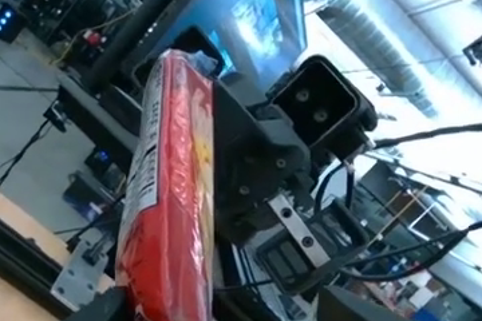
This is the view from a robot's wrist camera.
Quick one: lateral offset from the jaws to the bag seen at [169, 234]? Answer in centimetres. Positive means right.

-1.3

In the eye-in-hand camera, how far vertically is the bag seen at [169, 234] from the gripper's approach line? Answer in centimetres. Positive means up.

+1.7

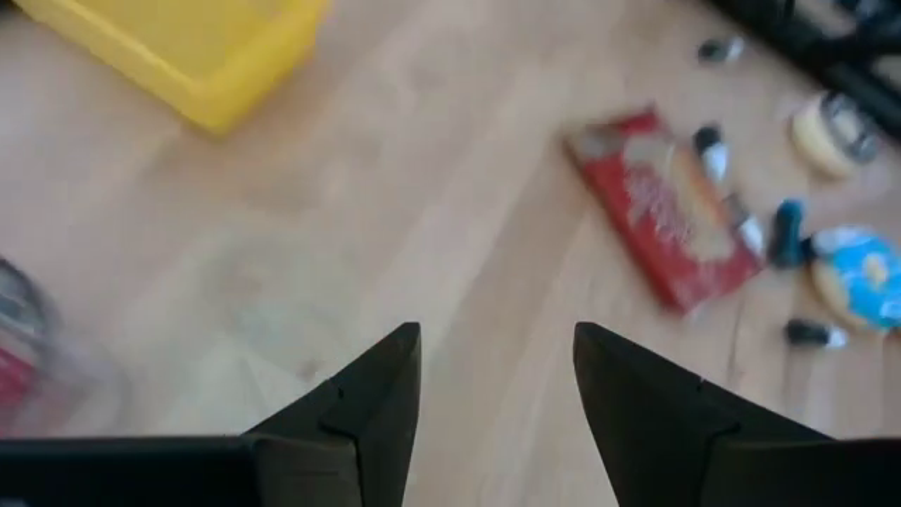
Quick one: lateral offset from the jaws to the red snack bag seen at [662, 211]? Answer in centimetres. Use signs: + is right.

+14.0

